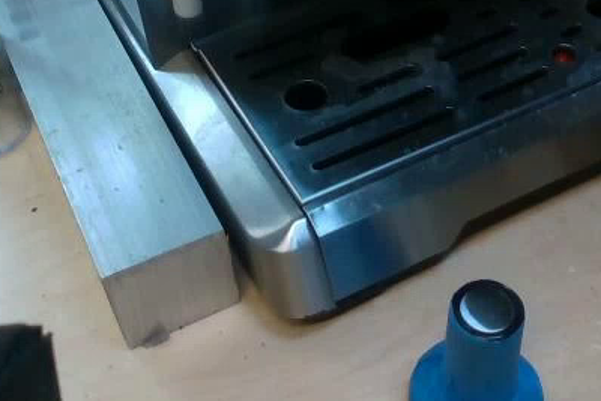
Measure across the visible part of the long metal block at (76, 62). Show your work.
Real size ≈ 5.0 cm
Opposite edges: (21, 85), (121, 44)
Size in the image = √((121 − 21)² + (85 − 44)²) = 108 px
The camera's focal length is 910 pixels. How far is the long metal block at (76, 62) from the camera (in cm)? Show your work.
Depth = focal length × real size / size in the image = 910 × 5.0 / 108 = 42.1 cm
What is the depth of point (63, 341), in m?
0.387
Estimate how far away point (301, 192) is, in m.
0.359
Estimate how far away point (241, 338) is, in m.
0.382
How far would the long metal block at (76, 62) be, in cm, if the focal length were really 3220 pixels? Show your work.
Depth = focal length × real size / size in the image = 3220 × 5.0 / 108 = 149.1 cm
